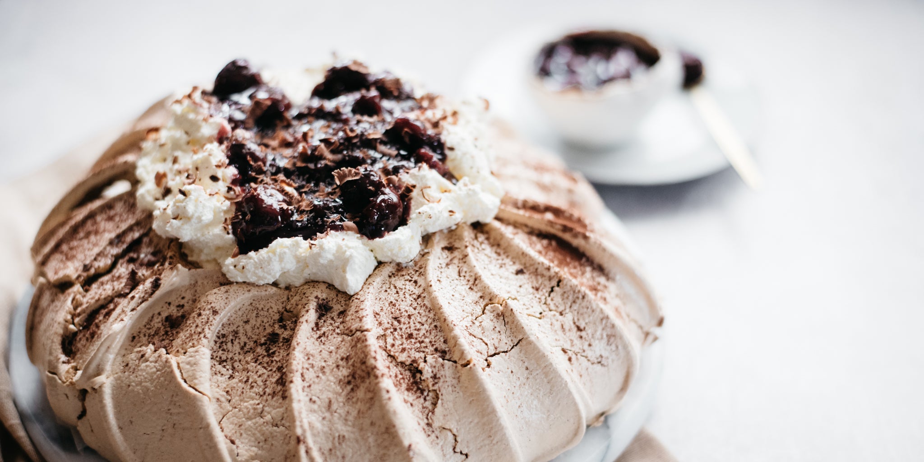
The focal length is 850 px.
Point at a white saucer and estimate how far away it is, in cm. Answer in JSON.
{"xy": [656, 135], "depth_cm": 43.1}
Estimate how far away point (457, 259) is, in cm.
27.5
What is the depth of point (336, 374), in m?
0.251
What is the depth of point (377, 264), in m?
0.270
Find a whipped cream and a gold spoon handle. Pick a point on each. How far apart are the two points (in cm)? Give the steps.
Whipped cream: pixel (327, 257), depth: about 26.0 cm
Gold spoon handle: pixel (726, 137), depth: about 42.0 cm
Difference in the image plane: about 18.1 cm
Depth difference = 42.0 - 26.0 = 16.0 cm
Straight-line distance = sqrt(difference in the image plane^2 + depth difference^2) = sqrt(18.1^2 + 16.0^2) = 24.2 cm
